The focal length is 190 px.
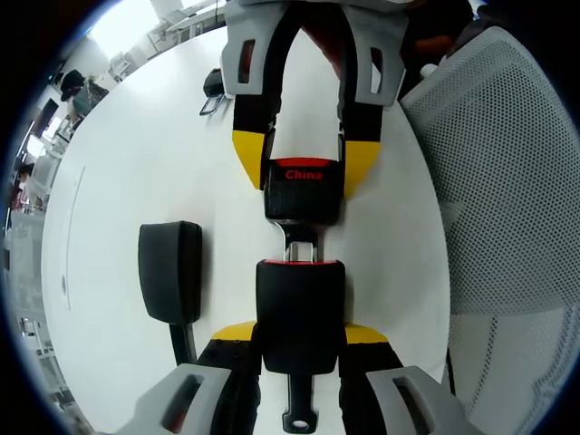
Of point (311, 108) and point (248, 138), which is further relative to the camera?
point (311, 108)

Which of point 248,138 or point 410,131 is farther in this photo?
point 410,131

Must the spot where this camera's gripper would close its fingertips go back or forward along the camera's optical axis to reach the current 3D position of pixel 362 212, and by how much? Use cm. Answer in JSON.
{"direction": "forward", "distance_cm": 2.0}

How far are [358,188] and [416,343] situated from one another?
13.3cm

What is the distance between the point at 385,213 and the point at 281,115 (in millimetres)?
128

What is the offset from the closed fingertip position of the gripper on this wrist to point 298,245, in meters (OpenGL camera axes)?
(-0.004, 0.049, -0.016)

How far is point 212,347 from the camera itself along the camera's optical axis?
6.8 cm

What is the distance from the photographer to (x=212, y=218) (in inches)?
5.53

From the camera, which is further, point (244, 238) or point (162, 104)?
point (162, 104)

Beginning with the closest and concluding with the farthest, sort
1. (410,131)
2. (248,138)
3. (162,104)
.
(248,138), (410,131), (162,104)

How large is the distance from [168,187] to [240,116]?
11.1 centimetres

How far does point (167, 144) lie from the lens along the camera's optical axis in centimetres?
16.2

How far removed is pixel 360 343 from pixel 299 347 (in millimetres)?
38

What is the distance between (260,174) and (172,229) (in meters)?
0.071

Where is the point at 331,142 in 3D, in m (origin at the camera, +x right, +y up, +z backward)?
(0.027, 0.075, -0.149)

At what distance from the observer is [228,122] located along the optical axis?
16.0 centimetres

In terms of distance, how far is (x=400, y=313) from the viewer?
0.393ft

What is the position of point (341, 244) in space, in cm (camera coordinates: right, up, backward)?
(3.0, -0.9, -13.2)

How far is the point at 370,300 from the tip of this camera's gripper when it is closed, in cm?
4.8

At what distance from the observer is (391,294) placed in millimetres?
123

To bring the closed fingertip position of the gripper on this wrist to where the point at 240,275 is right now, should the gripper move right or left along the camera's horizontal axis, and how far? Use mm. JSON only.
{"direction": "left", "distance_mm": 45}

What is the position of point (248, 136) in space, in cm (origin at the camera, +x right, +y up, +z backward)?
(-2.9, 5.6, -10.0)

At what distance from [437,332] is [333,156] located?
0.565 ft

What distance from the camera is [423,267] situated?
12.5 centimetres

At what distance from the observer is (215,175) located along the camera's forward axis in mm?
148

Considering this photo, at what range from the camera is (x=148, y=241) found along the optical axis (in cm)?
10.8

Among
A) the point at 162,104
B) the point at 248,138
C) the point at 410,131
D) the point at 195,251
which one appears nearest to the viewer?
the point at 248,138
